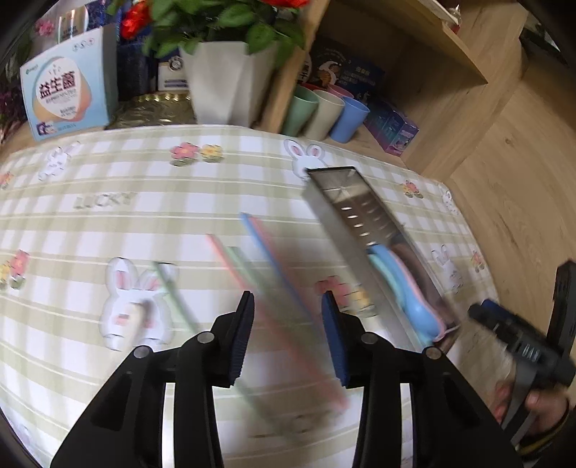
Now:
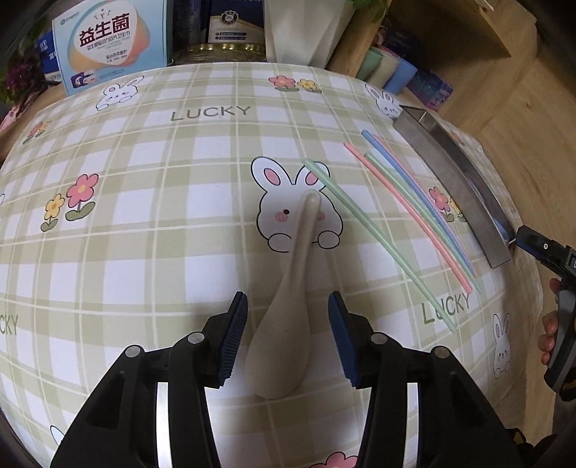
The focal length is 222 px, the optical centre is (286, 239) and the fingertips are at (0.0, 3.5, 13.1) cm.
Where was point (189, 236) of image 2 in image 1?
[63, 323]
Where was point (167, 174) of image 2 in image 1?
[59, 266]
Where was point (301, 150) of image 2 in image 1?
[153, 250]
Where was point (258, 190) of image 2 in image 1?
[105, 293]
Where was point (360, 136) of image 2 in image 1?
[238, 220]
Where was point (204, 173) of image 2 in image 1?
[77, 271]
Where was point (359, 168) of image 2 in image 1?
[211, 268]
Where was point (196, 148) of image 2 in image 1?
[78, 244]
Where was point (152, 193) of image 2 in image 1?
[49, 282]
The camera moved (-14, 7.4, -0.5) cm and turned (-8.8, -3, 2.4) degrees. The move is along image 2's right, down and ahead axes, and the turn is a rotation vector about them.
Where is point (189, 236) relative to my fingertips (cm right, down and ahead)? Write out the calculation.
Same point in image 1: (63, 323)
Lens distortion: too large to triangulate
Depth ≈ 14.8 cm
Right of the camera ≈ -6.9 cm
Down from the camera ≈ -0.2 cm
Offset = (right, down, depth) - fingertips = (-6.9, -0.2, 14.8) - (0.0, 3.5, 13.1) = (-6.9, -3.7, 1.7) cm
Between the fingers? no
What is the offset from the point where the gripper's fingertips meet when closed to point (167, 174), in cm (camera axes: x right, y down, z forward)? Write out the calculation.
Same point in image 1: (59, 266)
Lens distortion: too large to triangulate
Depth ≈ 16.6 cm
Right of the camera ≈ -10.2 cm
Down from the camera ≈ -5.7 cm
Offset = (right, down, depth) - fingertips = (-10.2, -5.7, 16.6) - (0.0, 3.5, 13.1) = (-10.2, -9.2, 3.5) cm
Between the fingers? no
